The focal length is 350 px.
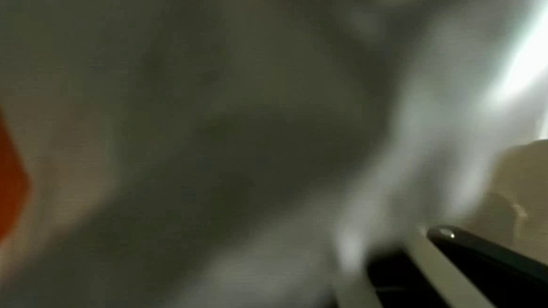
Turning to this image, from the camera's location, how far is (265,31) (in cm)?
20.3

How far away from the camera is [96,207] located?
0.633ft

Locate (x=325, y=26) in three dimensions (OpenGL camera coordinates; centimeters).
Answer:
(3.2, 7.8, -21.3)

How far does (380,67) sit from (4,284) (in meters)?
0.26

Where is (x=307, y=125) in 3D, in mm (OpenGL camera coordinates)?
(21, 18, -220)

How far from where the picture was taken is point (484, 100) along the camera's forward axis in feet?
0.85

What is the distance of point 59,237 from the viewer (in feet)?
0.62

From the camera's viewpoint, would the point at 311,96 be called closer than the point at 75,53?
No

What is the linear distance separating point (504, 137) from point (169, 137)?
0.25 metres

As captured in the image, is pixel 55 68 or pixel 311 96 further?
pixel 311 96

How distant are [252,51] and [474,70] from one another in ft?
0.54

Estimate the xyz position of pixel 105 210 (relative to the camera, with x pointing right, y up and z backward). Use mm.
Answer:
(-95, -32, -194)

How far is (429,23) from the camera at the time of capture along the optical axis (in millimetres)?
234

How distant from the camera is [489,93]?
0.26 m

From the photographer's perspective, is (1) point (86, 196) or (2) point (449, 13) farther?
(2) point (449, 13)

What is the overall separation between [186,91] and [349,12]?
11.1 cm

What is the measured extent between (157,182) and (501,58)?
257 mm

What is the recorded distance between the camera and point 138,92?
7.44 inches

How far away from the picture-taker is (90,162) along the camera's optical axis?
188 millimetres

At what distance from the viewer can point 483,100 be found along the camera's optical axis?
0.26 meters

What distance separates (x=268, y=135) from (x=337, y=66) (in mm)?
62
